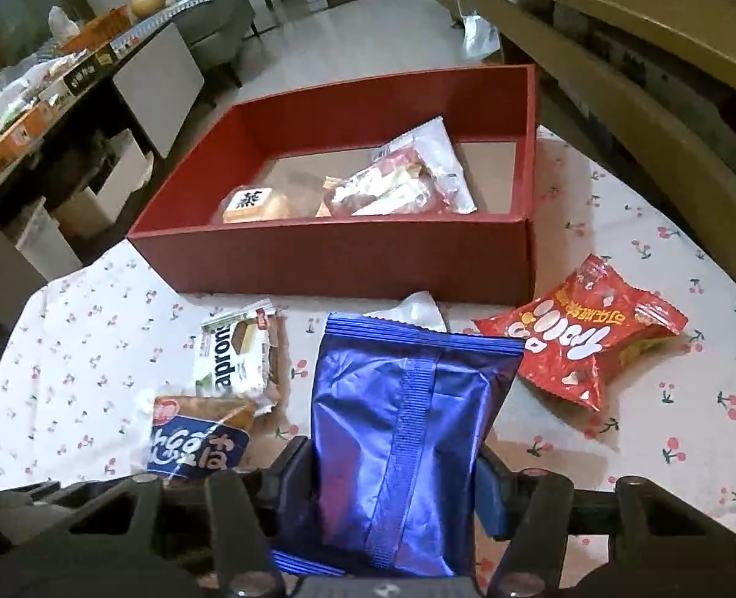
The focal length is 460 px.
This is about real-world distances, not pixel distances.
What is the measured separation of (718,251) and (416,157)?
216mm

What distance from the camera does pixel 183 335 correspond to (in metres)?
0.326

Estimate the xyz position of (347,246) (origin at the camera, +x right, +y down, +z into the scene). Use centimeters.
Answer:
(-1.2, -3.0, 25.9)

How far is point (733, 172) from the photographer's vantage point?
0.723 ft

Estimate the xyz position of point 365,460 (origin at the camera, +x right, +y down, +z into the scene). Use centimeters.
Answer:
(-0.1, 4.8, 13.0)

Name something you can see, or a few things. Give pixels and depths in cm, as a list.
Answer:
- blue foil packet [407, 445]: 12.9 cm
- red box [334, 261]: 27.6 cm
- red pouch [585, 341]: 20.9 cm

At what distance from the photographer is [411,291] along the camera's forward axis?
27.6 centimetres

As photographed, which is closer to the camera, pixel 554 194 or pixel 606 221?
pixel 606 221

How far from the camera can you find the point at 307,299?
1.021ft

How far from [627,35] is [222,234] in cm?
42.0

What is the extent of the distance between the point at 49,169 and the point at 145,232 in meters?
0.721

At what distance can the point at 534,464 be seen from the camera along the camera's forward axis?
0.653ft

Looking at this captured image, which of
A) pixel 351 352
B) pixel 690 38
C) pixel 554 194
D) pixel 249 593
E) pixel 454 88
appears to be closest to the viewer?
pixel 249 593

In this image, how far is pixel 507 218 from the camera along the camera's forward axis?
21.1cm

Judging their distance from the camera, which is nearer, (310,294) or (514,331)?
(514,331)

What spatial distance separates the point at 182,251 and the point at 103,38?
172.3cm

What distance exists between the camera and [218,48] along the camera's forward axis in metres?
1.425

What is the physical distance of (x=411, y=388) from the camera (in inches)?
5.43
